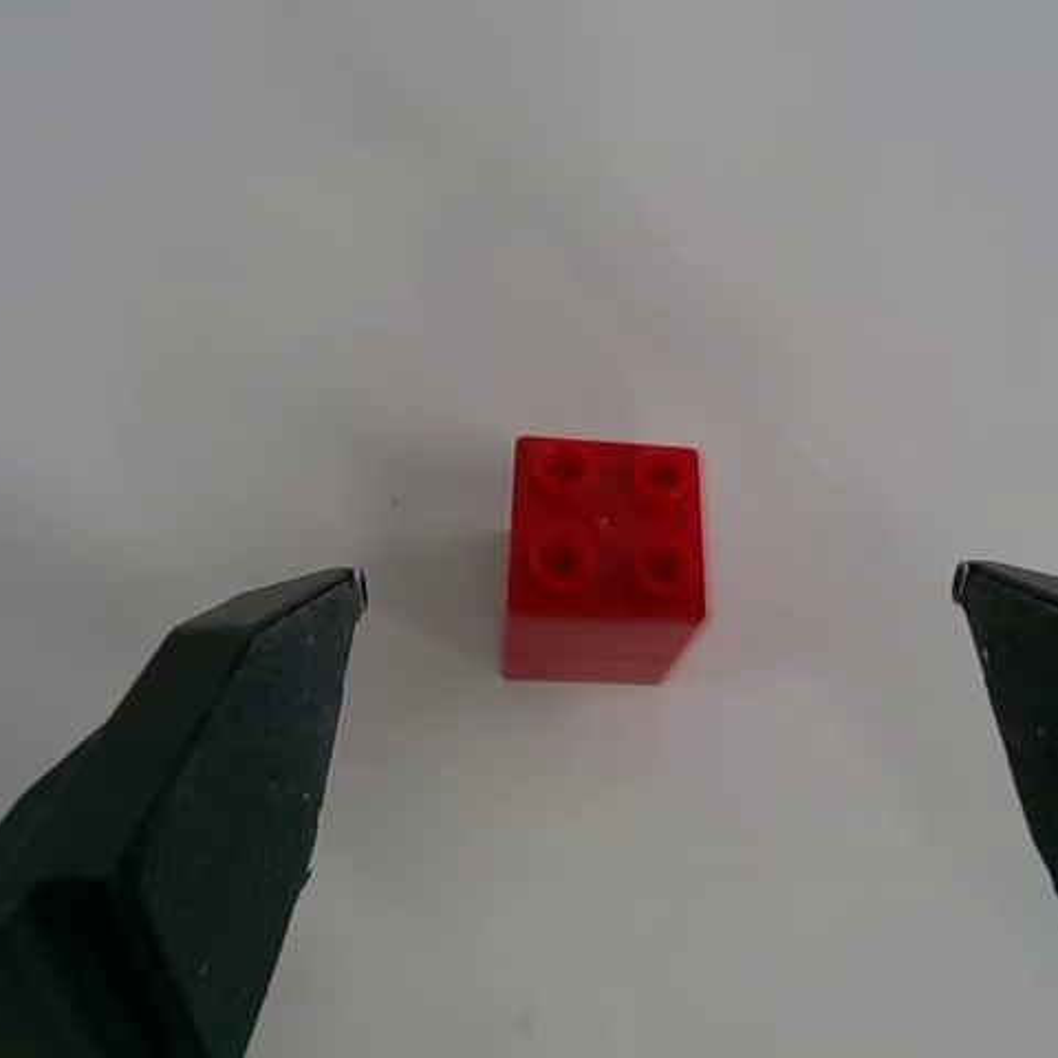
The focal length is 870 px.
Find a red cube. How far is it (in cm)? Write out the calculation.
Location: (605, 558)
Opposite edges: (506, 556), (707, 570)
Apparent size = √((707 - 506)² + (570 - 556)²) = 201 px
Physical size ≈ 2.9 cm
Distance = focal length · physical size / apparent size = 870 · 2.9 / 201 = 12.6 cm
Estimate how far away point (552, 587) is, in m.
0.123
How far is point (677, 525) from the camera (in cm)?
13.0
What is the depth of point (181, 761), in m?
0.061
